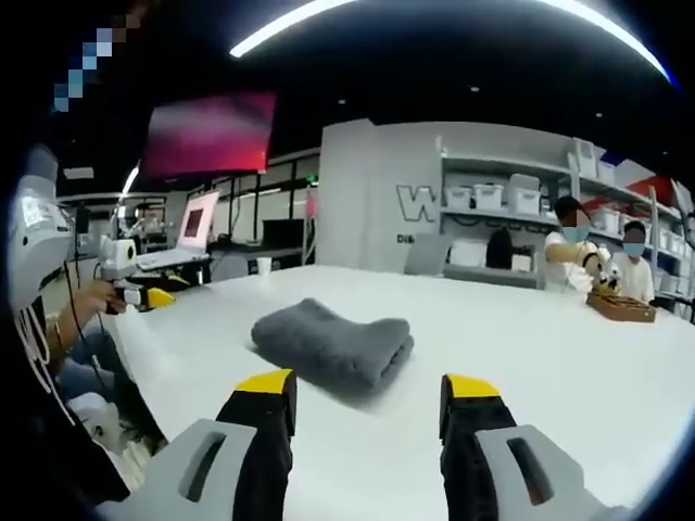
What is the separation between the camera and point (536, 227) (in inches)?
87.03

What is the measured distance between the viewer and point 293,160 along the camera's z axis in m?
3.953

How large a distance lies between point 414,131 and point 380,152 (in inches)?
22.38

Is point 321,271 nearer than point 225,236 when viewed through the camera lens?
Yes

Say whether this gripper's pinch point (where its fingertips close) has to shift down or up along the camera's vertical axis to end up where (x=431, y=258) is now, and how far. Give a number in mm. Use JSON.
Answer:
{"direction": "up", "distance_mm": 144}

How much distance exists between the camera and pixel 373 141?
2837 millimetres

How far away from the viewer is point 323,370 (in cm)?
29.0

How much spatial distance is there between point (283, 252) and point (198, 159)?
2.122 metres

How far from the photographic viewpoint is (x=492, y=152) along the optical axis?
7.661 ft

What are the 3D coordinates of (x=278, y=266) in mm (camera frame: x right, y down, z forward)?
(-1007, -30, 2730)

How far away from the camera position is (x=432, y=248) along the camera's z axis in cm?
202.5

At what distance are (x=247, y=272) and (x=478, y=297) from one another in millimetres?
2233

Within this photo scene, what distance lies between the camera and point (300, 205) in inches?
156.61

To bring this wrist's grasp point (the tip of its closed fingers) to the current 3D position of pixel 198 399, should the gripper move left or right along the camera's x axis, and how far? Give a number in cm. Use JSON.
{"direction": "left", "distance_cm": 22.4}

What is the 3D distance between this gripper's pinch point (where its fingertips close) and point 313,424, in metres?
0.165

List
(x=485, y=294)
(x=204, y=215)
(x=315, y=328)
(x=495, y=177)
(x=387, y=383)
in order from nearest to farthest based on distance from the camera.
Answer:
1. (x=387, y=383)
2. (x=315, y=328)
3. (x=204, y=215)
4. (x=485, y=294)
5. (x=495, y=177)

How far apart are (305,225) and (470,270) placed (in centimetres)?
212.2

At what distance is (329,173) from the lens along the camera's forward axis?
2.970 m

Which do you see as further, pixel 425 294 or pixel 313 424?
pixel 425 294

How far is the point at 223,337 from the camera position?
0.399m

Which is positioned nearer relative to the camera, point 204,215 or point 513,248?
point 204,215

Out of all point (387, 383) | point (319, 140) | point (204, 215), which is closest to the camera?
point (387, 383)

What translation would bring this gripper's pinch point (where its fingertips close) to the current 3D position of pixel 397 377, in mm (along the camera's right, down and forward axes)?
(47, 111, 195)

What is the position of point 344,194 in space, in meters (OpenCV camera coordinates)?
(-0.199, -0.978, 2.926)

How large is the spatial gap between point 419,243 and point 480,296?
4.628ft

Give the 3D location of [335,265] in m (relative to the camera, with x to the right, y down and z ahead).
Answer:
(-0.335, -0.047, 3.099)

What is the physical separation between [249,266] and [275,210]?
2.224 m
